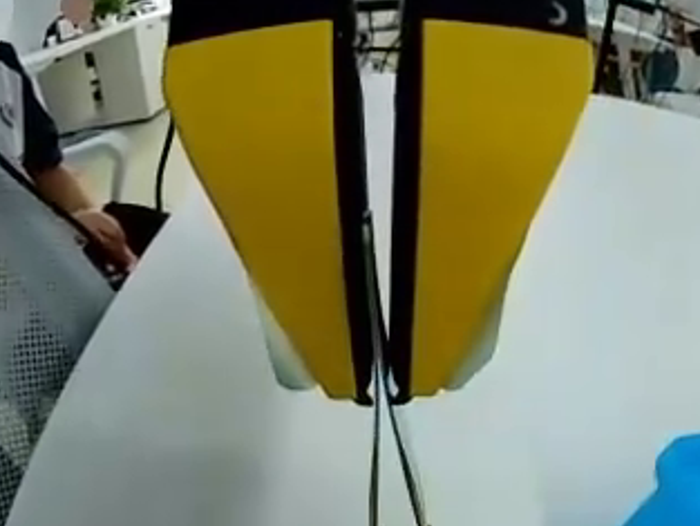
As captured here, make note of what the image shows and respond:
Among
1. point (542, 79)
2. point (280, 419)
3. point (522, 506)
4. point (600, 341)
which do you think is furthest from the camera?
point (600, 341)

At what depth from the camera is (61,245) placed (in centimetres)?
23.1

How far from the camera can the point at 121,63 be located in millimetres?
2815

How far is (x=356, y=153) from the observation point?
58mm

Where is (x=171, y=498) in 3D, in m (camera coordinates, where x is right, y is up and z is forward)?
(-0.070, -0.085, 0.154)

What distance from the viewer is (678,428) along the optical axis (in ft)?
0.529

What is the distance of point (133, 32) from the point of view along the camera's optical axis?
2.684 m

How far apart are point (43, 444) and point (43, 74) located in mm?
3978

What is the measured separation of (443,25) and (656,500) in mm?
134

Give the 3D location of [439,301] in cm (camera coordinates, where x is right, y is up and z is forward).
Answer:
(1.1, -0.5, 5.7)

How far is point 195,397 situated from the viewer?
0.194 metres

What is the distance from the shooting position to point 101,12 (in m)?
2.888

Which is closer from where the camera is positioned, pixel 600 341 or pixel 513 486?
pixel 513 486

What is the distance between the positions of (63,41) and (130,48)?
2.546 ft

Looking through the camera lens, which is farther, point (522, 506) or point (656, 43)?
point (656, 43)

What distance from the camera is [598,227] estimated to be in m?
0.293

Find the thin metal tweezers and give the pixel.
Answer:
(388, 473)

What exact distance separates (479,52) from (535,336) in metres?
0.189
